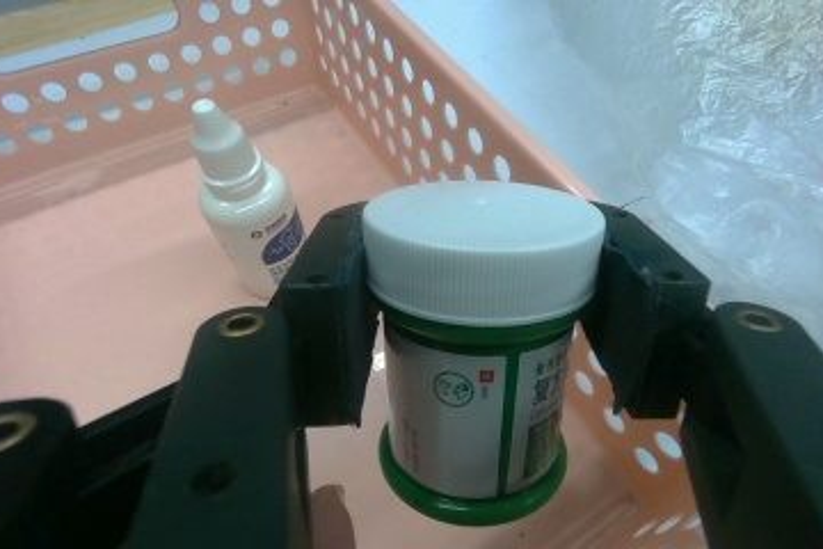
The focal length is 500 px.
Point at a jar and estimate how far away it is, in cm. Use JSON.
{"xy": [478, 344], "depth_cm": 7.5}
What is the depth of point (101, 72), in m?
0.22
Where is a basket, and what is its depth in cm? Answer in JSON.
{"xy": [101, 284], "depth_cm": 20.7}
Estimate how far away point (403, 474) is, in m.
0.09
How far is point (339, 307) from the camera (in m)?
0.07
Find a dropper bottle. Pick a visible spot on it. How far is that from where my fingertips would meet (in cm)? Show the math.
Where the fingertips would meet: pixel (470, 253), depth ≈ 10.8 cm
Dropper bottle: pixel (243, 207), depth ≈ 16.5 cm
Ahead = object depth − fingertip depth = 16.5 − 10.8 = 5.7 cm
Right of the fingertips ≈ -7.3 cm
Down from the fingertips ≈ -1.8 cm
Distance = √(ahead² + right² + down²) = √(5.7² + (-7.3)² + (-1.8)²) = 9.4 cm
